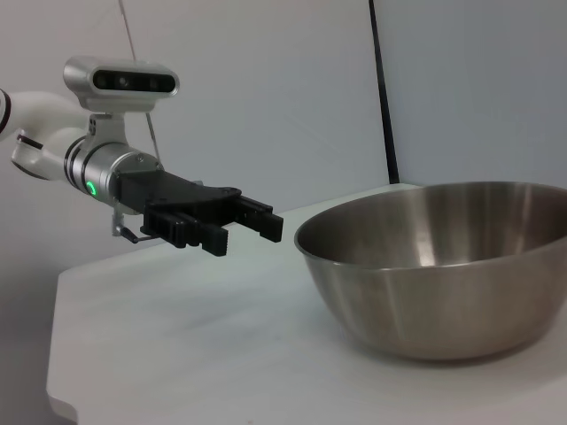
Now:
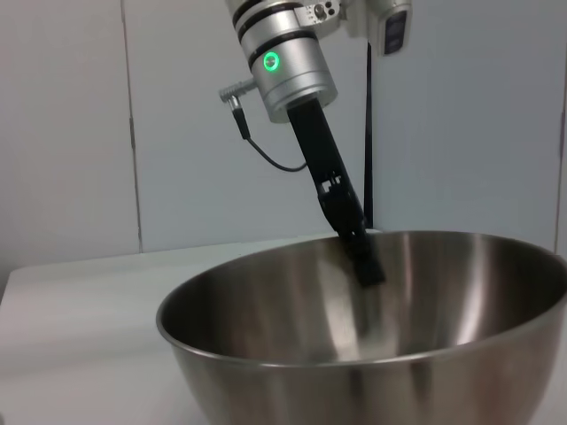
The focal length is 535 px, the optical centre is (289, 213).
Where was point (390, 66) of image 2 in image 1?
[394, 17]
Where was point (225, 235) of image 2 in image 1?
hidden
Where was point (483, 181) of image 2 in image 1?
[503, 119]
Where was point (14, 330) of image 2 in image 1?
[72, 328]
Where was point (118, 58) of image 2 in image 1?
[124, 54]
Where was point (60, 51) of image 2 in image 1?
[69, 56]
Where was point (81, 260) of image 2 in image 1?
[122, 254]
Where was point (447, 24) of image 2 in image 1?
out of view
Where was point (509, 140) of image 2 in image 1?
[524, 74]
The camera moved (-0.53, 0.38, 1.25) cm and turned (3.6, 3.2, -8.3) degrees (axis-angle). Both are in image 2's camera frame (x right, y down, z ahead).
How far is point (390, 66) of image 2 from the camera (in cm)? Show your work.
In image 1: (394, 17)
Lens distortion: small
Corrected for the turn = (394, 17) rotated by (-3.6, -3.2, 8.3) degrees = (386, 70)
Parallax in x = 386 - 390 = -4 px, too small to triangulate
Depth: about 85.5 cm
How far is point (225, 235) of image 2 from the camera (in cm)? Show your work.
In image 1: hidden, so can't triangulate
Depth: about 86.7 cm
